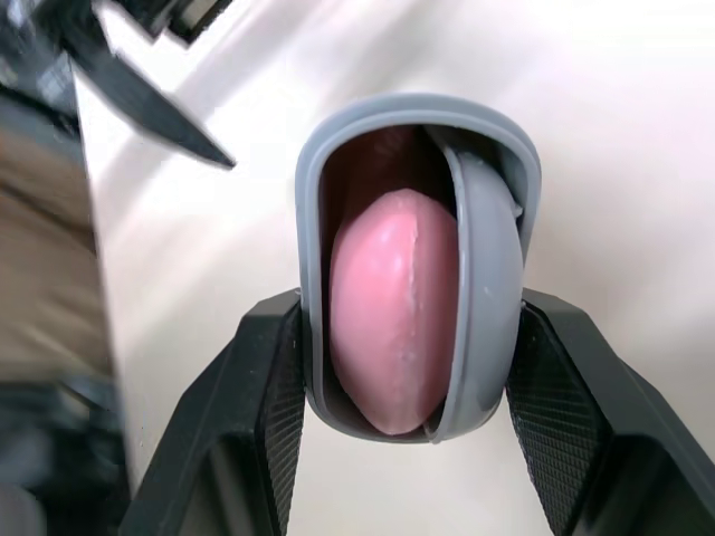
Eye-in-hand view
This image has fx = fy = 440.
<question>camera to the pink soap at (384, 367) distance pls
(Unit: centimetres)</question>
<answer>6.7cm</answer>
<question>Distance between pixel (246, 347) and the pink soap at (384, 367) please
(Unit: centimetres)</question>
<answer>2.2cm</answer>
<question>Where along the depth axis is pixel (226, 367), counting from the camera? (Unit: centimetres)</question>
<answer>6.5cm</answer>
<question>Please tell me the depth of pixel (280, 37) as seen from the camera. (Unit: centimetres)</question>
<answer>28.6cm</answer>
